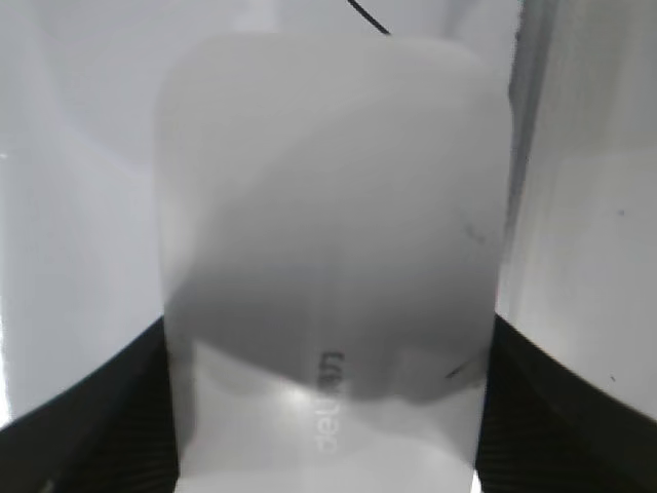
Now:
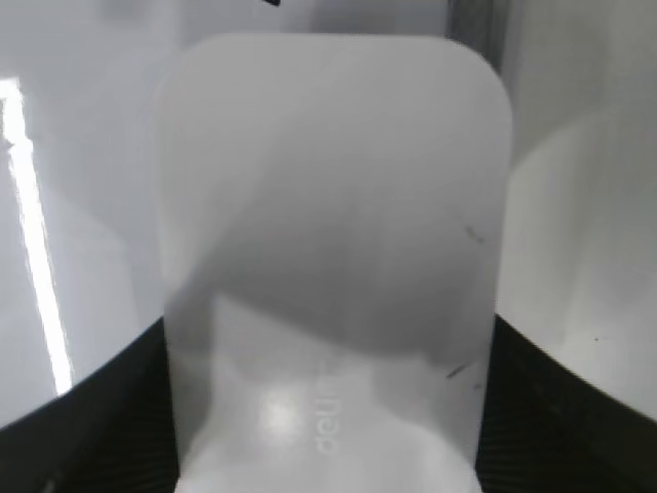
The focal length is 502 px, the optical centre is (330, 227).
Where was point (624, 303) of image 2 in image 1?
[596, 240]
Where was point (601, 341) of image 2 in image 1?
[583, 266]
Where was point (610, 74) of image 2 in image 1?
[586, 99]
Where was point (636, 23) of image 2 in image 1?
[600, 71]
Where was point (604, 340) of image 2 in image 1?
[585, 266]
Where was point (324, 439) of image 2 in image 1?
moved
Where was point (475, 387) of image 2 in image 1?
moved
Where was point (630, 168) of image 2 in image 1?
[598, 155]
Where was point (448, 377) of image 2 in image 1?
moved
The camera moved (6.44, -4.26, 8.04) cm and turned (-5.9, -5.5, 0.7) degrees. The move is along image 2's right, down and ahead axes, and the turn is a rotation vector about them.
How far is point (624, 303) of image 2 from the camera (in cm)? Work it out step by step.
In image 1: (596, 240)
Lens distortion: small
Corrected for the turn = (596, 240) rotated by (5.9, 5.5, -0.7) degrees = (662, 184)
Disparity in y = 184 - 303 = -119 px
Pixels from centre = 184 - 227 = -43 px
Depth = (focal length * move down - pixels from centre * move ahead) / disparity = (502 * (-4.26) - (-43) * 8.04) / (-119) = (-2138.52 - (-345.72)) / (-119) = -1792.8 / (-119) = 15.1 cm
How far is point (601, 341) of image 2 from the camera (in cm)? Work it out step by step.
In image 1: (583, 266)
Lens distortion: small
Corrected for the turn = (583, 266) rotated by (5.9, 5.5, -0.7) degrees = (646, 211)
Disparity in y = 211 - 341 = -130 px
Pixels from centre = 211 - 227 = -16 px
Depth = (focal length * move down - pixels from centre * move ahead) / disparity = (502 * (-4.26) - (-16) * 8.04) / (-130) = (-2138.52 - (-128.64)) / (-130) = -2009.88 / (-130) = 15.5 cm
